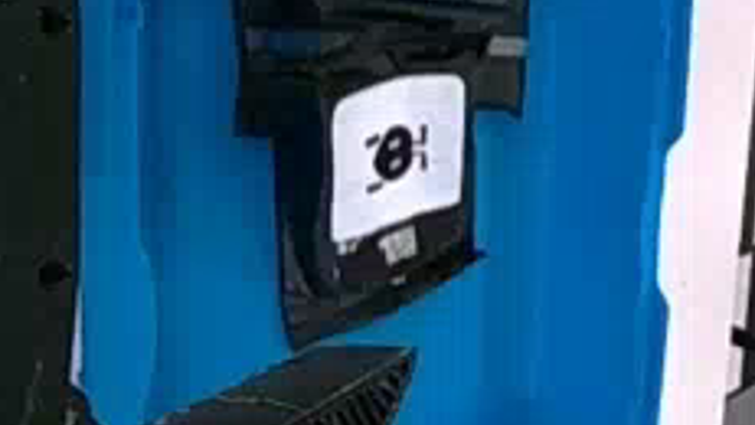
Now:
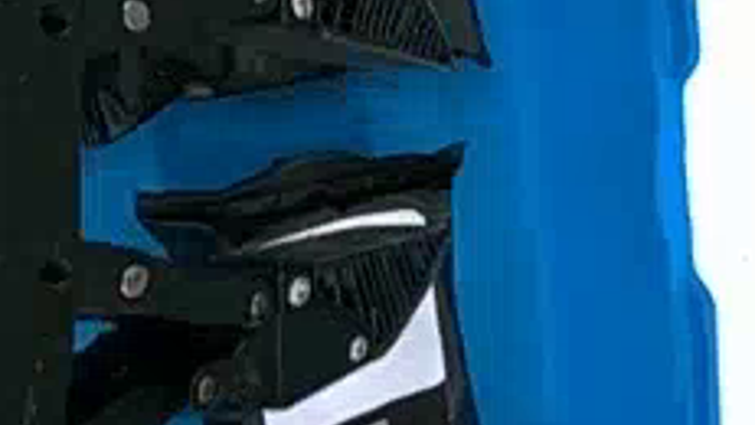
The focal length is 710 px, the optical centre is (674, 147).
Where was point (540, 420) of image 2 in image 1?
[518, 388]
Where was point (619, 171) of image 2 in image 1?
[612, 206]
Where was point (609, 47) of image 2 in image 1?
[618, 116]
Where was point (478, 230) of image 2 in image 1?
[496, 237]
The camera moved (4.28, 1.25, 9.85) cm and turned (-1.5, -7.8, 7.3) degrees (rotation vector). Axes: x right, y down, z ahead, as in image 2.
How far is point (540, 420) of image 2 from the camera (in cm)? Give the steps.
Match in image 1: (518, 388)
Lens distortion: small
Without the rotation = (518, 388) rotated by (1.5, 7.8, -7.3) degrees = (647, 375)
Parallax in x = 647 - 540 = 107 px
Pixels from centre = 647 - 674 = -27 px
Depth = (focal length × move right - pixels from centre × move ahead) / parallax = (710 × 4.28 - (-27) × 9.85) / 107 = (3038.8 - (-265.95)) / 107 = 3304.75 / 107 = 30.9 cm
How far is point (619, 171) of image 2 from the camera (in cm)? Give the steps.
Match in image 1: (612, 206)
Lens distortion: small
Without the rotation = (612, 206) rotated by (1.5, 7.8, -7.3) degrees = (715, 188)
Parallax in x = 715 - 619 = 96 px
Pixels from centre = 715 - 674 = 41 px
Depth = (focal length × move right - pixels from centre × move ahead) / parallax = (710 × 4.28 - 41 × 9.85) / 96 = (3038.8 - 403.85) / 96 = 2634.95 / 96 = 27.4 cm
